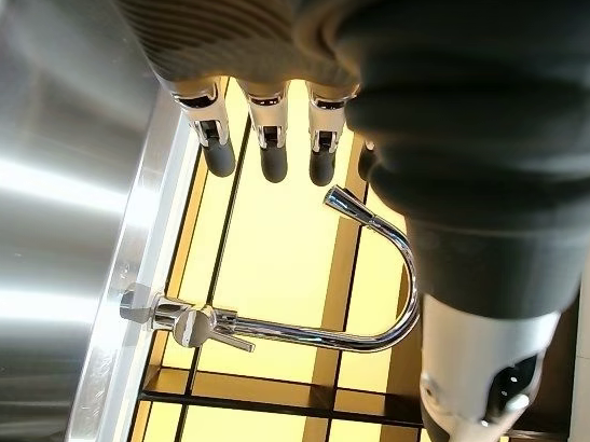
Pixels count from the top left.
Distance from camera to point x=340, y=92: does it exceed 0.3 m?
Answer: nope
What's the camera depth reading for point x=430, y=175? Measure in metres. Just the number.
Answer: 0.061
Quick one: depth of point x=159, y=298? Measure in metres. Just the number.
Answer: 0.405
